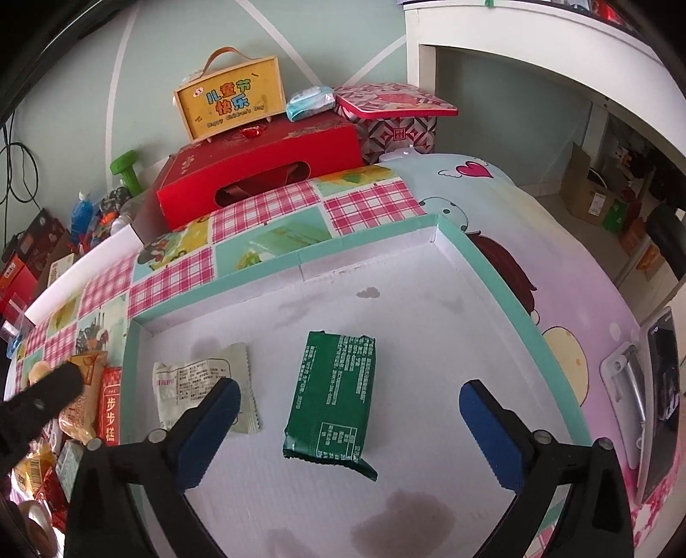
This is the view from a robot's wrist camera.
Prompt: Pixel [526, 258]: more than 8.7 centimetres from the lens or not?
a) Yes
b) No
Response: a) Yes

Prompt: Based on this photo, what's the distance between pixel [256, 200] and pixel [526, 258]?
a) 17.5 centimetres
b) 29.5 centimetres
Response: b) 29.5 centimetres

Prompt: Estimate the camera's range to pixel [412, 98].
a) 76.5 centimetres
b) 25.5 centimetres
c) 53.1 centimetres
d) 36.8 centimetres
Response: d) 36.8 centimetres

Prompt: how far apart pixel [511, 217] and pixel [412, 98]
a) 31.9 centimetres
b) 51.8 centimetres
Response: a) 31.9 centimetres

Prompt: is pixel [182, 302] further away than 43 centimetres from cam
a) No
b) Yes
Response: a) No

